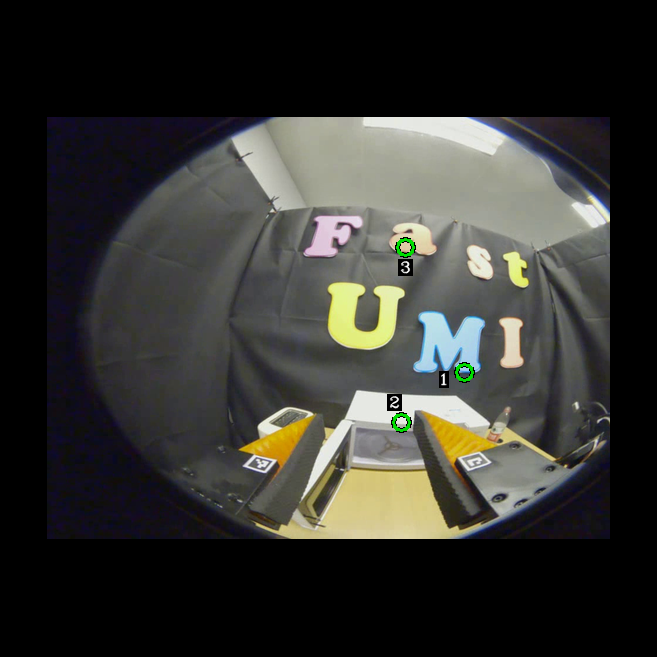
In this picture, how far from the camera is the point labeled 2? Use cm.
About 41.7 cm.
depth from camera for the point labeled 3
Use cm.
The depth is 85.6 cm.
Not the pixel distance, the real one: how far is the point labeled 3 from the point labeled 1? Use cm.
I get 79.2 cm.
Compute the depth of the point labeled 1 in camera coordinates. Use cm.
Its depth is about 69.4 cm.
